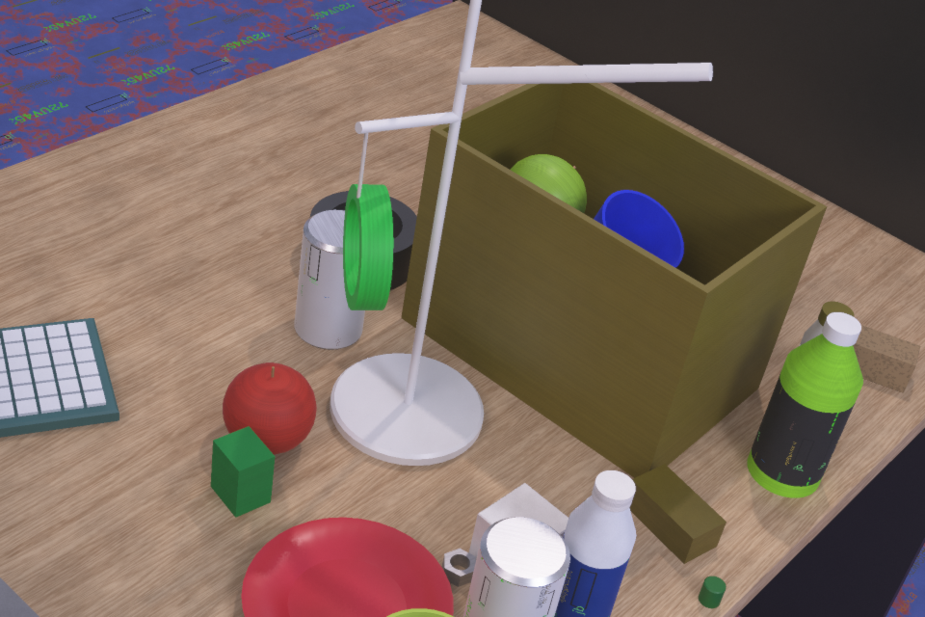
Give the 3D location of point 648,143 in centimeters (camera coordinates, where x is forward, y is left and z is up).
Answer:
(133.8, -17.9, 15.9)

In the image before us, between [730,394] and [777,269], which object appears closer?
[777,269]

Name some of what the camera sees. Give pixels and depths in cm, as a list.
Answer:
- bottle [598,548]: 102.9 cm
- box [885,359]: 139.3 cm

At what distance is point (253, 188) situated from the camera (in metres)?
1.518

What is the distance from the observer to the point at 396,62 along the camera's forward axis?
1.785 metres

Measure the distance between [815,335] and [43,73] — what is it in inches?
82.90

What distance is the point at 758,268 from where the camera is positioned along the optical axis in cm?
118.3

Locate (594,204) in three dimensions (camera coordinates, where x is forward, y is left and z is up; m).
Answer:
(1.415, -0.133, 0.105)

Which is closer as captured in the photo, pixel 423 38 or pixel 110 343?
pixel 110 343

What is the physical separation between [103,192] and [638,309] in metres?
0.619

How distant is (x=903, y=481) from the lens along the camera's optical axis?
1.766 m

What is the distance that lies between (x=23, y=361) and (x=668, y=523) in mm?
580

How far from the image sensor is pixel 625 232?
1.296 meters

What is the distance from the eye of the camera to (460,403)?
50.24 inches

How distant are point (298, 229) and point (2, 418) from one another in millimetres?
406

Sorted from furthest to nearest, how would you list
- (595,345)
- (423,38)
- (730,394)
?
(423,38) → (730,394) → (595,345)

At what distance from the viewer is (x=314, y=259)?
126.5 cm

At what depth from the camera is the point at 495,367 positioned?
131.8cm
